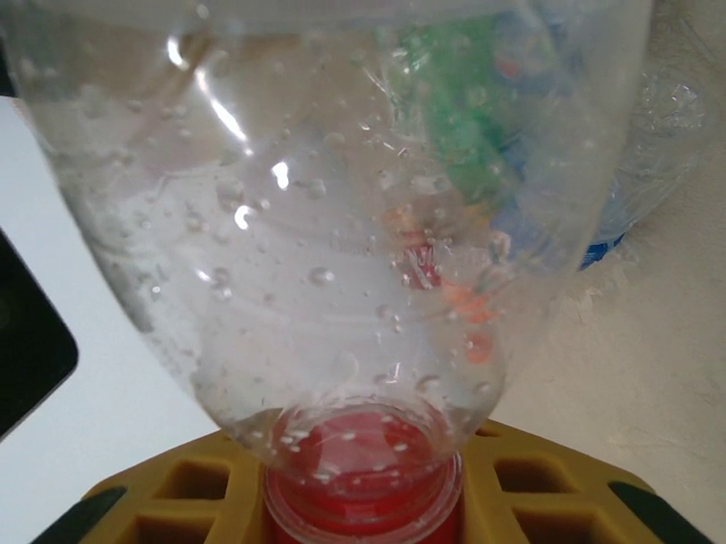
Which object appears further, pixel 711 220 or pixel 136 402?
pixel 136 402

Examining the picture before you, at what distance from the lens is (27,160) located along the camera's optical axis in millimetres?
691

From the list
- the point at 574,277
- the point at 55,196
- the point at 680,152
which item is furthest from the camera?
the point at 55,196

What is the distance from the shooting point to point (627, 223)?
0.826 feet

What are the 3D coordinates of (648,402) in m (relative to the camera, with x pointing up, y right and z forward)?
(-0.095, 0.205, 0.309)

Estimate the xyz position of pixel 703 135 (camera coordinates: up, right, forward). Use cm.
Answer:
(6.3, 16.2, 20.6)

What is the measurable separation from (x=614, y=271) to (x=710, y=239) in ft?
0.222

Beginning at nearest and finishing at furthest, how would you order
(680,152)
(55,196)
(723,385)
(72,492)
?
(680,152), (723,385), (72,492), (55,196)

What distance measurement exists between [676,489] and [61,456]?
73.5cm

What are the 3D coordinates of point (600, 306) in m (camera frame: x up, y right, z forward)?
(-0.027, 0.172, 0.312)

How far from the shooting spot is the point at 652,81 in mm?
215

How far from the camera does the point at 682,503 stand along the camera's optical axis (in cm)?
32.0

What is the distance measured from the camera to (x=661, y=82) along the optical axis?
0.212m

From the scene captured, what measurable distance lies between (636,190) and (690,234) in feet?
0.115

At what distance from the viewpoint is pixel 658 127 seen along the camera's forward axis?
0.731ft

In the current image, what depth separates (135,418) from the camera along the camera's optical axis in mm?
650

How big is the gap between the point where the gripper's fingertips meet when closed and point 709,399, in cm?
27.3

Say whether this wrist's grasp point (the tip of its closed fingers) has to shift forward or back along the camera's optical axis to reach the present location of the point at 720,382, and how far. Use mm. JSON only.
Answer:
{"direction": "forward", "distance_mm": 157}

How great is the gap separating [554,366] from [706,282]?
7.02 inches

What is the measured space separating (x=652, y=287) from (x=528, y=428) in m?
0.279

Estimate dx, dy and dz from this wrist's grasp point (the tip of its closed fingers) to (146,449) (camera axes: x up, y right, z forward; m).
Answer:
(-0.231, -0.312, 0.552)

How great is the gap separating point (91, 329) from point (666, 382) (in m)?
0.712

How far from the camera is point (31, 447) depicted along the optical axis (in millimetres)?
625

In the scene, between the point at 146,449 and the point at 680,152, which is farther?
the point at 146,449

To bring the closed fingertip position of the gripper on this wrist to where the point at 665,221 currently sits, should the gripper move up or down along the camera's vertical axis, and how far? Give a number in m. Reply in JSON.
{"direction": "up", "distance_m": 0.060}

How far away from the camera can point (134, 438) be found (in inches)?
25.39

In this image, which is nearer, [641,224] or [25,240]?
[641,224]
